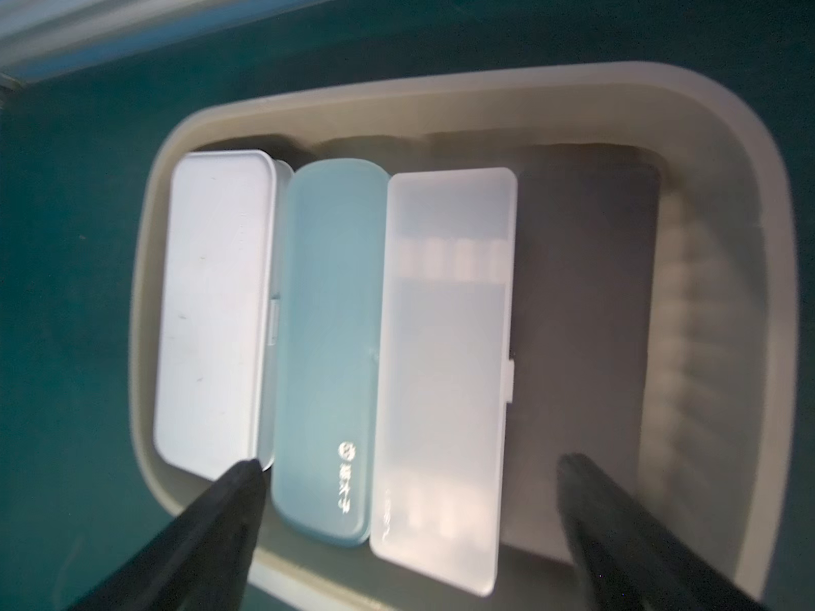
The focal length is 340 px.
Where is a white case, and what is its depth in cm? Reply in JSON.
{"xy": [216, 308], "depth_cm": 21.8}
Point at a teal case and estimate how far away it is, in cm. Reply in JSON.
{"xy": [331, 318], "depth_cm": 20.3}
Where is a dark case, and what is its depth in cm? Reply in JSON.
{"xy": [585, 318], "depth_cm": 17.3}
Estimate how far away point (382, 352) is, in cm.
19.1
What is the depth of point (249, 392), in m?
0.209
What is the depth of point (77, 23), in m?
0.298
